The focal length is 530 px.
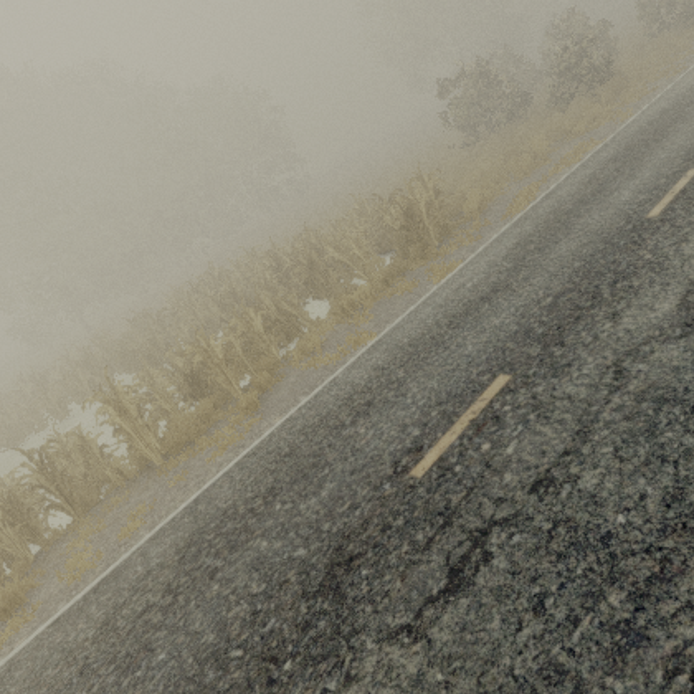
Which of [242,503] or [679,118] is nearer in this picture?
[242,503]

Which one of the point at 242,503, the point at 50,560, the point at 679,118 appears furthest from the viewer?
the point at 679,118

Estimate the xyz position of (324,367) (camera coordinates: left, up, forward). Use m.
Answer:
(0.45, -0.39, 10.34)

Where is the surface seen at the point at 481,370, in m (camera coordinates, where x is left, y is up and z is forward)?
(-1.70, -0.30, 6.79)

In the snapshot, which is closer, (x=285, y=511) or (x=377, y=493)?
(x=377, y=493)

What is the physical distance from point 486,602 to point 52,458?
8682 millimetres

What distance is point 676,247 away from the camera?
7.11 meters

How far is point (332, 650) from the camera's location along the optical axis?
4246 mm

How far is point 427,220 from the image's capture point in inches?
536

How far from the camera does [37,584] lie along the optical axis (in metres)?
8.24

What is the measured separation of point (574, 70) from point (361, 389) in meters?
19.2

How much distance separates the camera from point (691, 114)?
11912 millimetres

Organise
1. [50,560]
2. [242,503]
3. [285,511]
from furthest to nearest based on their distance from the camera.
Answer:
[50,560] → [242,503] → [285,511]

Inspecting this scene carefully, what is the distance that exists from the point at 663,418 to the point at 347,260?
10783mm

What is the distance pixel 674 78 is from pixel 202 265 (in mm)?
33040

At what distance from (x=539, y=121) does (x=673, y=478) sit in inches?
787

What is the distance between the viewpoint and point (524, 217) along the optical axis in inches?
462

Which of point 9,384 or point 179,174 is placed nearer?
point 9,384

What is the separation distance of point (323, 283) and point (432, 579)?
37.1ft

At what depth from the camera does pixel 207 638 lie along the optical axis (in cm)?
503

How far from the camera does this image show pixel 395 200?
1351 cm
